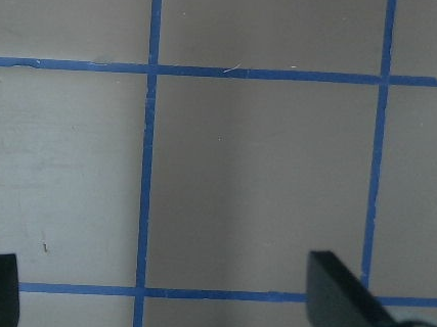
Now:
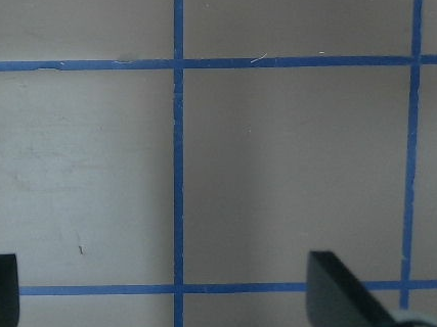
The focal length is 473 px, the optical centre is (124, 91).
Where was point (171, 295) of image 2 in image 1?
[132, 298]
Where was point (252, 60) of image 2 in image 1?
[225, 70]
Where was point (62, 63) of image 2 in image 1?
[38, 62]
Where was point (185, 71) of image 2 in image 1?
[159, 76]
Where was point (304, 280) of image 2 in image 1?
[265, 289]
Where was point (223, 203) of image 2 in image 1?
[189, 209]
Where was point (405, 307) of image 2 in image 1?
hidden
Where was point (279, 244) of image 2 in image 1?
[242, 253]
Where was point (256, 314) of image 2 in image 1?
[215, 321]
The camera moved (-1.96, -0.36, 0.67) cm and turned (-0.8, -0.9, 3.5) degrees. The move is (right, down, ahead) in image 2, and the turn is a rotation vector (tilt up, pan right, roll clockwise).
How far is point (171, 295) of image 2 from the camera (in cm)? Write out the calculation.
Match in image 1: (132, 298)
Lens distortion: small
With the camera's turn undone = (132, 298) rotated by (0.8, 0.9, -3.5) degrees = (152, 289)
Shift in x = 152 - 171 = -19 px
Pixels from centre = 152 - 124 = 28 px
Depth = (focal length * move right - pixels from centre * move ahead) / shift = (473 * (-1.96) - 28 * 0.67) / (-19) = (-927.08 - 18.76) / (-19) = -945.84 / (-19) = 49.8 cm
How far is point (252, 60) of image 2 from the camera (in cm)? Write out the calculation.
Match in image 1: (225, 70)
Lens distortion: small
With the camera's turn undone = (225, 70) rotated by (0.8, 0.9, -3.5) degrees = (231, 57)
Shift in x = 231 - 252 = -21 px
Pixels from centre = 231 - 124 = 107 px
Depth = (focal length * move right - pixels from centre * move ahead) / shift = (473 * (-1.96) - 107 * 0.67) / (-21) = (-927.08 - 71.69) / (-21) = -998.77 / (-21) = 47.6 cm
